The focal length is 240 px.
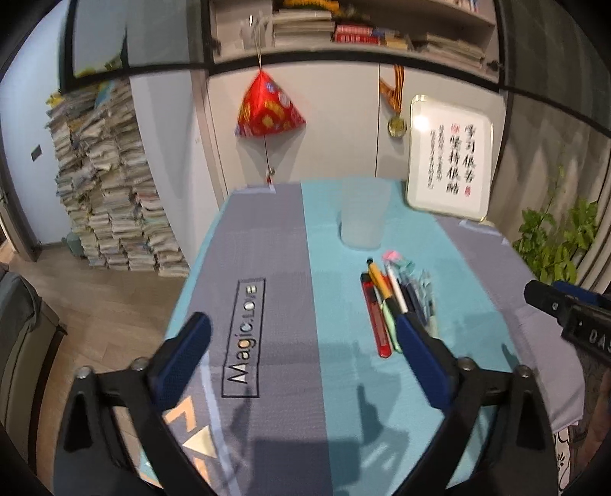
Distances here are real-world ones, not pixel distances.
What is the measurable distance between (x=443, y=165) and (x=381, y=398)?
0.427 metres

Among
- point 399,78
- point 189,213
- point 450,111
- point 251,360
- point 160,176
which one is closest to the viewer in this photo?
point 251,360

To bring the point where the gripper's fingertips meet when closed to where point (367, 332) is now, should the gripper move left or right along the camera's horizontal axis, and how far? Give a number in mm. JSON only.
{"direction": "right", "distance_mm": 67}

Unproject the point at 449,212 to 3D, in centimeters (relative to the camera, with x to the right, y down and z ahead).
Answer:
(29.1, -7.4, 41.1)

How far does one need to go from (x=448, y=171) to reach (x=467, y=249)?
6.55 inches

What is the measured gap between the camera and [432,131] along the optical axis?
0.381 metres

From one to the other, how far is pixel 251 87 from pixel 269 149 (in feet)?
0.724

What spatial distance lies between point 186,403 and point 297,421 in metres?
0.115

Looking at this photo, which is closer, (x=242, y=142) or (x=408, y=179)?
(x=408, y=179)

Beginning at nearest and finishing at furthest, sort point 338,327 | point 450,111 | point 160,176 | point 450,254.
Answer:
1. point 338,327
2. point 450,254
3. point 450,111
4. point 160,176

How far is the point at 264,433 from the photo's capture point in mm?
160

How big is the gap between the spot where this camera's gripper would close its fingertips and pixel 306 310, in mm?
146

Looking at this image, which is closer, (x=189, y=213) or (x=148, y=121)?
(x=148, y=121)

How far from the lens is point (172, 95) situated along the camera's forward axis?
1.616 feet

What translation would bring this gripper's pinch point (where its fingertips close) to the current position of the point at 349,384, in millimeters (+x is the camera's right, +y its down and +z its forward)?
(41, 97, 67)

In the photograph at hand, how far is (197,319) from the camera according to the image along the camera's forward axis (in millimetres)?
92

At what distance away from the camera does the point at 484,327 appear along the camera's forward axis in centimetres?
22.1

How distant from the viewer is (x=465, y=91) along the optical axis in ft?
1.692

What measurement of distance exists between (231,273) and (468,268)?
1.187 ft

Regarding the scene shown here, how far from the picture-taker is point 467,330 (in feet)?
0.733

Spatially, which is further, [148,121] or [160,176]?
[160,176]

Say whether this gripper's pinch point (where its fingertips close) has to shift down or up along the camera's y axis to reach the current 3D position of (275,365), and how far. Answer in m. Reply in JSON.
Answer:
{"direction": "down", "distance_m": 0.084}

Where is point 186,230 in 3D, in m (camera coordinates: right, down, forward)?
(-0.463, -0.071, 0.812)

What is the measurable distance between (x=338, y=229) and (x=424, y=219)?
174 mm

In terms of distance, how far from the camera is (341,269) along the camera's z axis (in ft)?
1.057

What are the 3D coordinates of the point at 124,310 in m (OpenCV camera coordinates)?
(-0.914, 0.306, 0.882)

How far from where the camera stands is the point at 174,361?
0.219 ft
